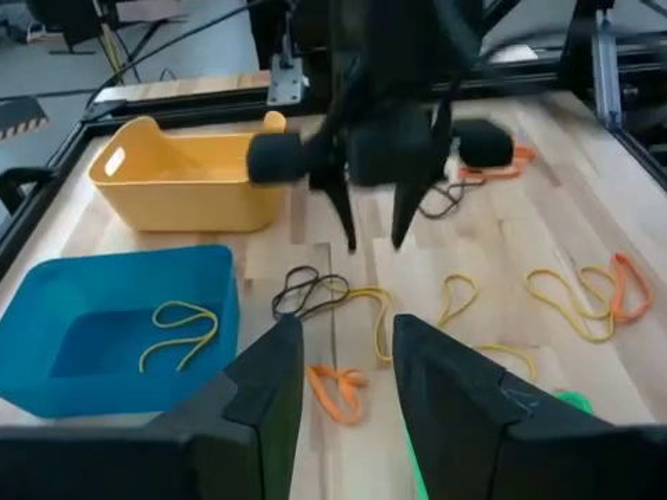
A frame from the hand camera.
How should the TCP move, along its own three axes, to reach the blue basket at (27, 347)?
Options: right: 24.6 cm, up: 14.6 cm and forward: 22.7 cm | right: 24.6 cm, down: 14.6 cm and forward: 22.7 cm | left: 24.6 cm, up: 14.6 cm and forward: 22.7 cm | left: 24.6 cm, down: 14.6 cm and forward: 22.7 cm
Answer:
left: 24.6 cm, down: 14.6 cm and forward: 22.7 cm
